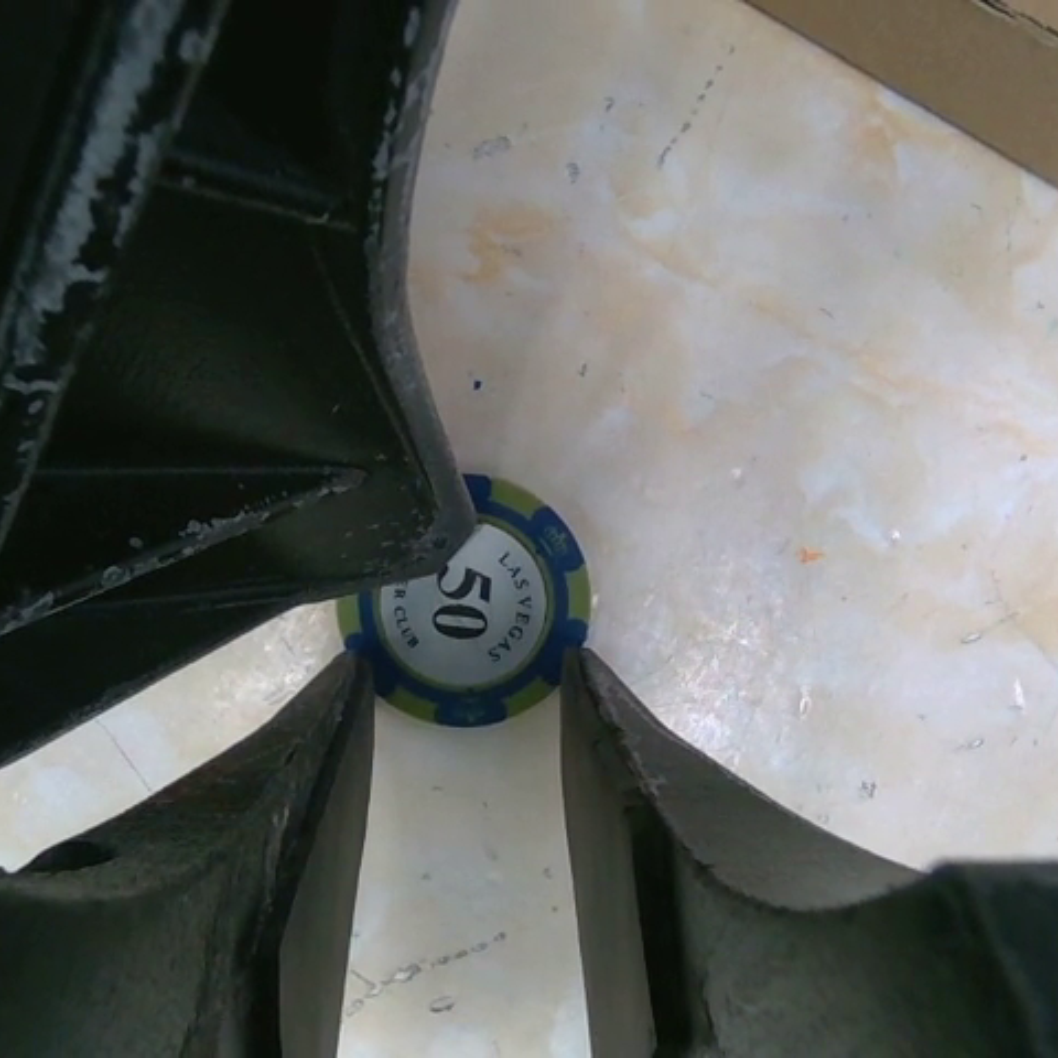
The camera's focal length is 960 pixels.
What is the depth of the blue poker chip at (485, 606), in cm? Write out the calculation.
Physical size ≈ 4.0 cm
Edge pixels: (390, 702), (568, 524)
Apparent size = √((568 − 390)² + (702 − 524)²) = 252 px
Depth = focal length × physical size ÷ apparent size = 960 × 4.0 ÷ 252 = 15.2 cm
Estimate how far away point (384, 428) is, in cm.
9.8
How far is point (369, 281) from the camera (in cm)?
6.8
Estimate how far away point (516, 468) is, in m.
0.151
